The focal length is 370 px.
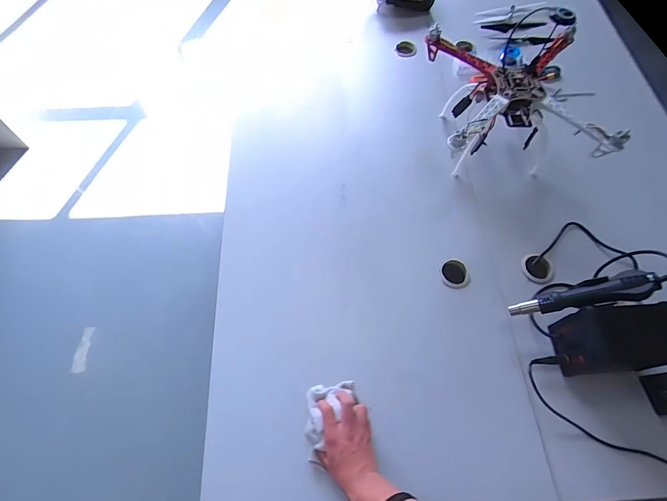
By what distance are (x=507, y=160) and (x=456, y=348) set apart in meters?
0.491

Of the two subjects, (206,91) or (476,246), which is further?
(206,91)

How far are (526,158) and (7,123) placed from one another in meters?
2.270

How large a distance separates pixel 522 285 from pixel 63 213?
6.131 feet

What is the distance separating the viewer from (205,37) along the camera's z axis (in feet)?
7.250

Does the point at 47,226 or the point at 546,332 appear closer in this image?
the point at 546,332

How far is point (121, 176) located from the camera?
6.088 feet

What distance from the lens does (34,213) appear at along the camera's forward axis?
1672 mm

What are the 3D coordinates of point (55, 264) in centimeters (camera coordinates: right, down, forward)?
(-128.1, 6.6, 172.8)

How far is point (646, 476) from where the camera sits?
62.4 cm

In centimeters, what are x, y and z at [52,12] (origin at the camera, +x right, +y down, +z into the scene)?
(-156.2, -132.3, 208.7)

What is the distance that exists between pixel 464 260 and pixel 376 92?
55.4cm

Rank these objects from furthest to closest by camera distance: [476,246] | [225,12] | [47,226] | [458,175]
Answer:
1. [225,12]
2. [47,226]
3. [458,175]
4. [476,246]

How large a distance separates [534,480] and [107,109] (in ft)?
7.863

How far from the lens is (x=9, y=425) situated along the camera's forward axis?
1740 mm

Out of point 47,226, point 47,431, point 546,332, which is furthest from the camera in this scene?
point 47,431

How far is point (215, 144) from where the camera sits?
80.14 inches

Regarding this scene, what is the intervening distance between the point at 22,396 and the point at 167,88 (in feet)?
5.814

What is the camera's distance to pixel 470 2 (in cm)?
126.5

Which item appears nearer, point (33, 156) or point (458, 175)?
point (458, 175)

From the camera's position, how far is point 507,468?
694 millimetres

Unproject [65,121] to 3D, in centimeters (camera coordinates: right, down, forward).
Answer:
(-136.5, -65.5, 190.8)

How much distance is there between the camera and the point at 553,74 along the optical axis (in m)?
1.054
